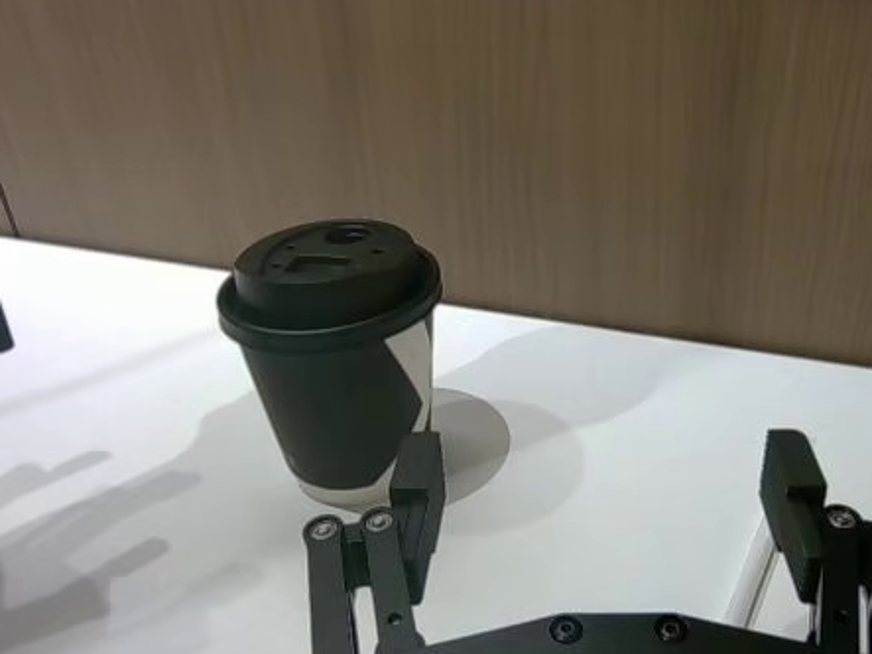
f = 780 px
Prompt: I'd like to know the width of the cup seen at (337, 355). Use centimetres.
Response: Something like 7.3 centimetres.

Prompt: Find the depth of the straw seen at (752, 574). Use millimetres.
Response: Looks like 298 millimetres.

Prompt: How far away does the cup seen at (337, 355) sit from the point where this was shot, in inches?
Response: It's roughly 11.3 inches from the lens.

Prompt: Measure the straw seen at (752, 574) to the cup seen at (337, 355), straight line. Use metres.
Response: Estimated: 0.178 metres.

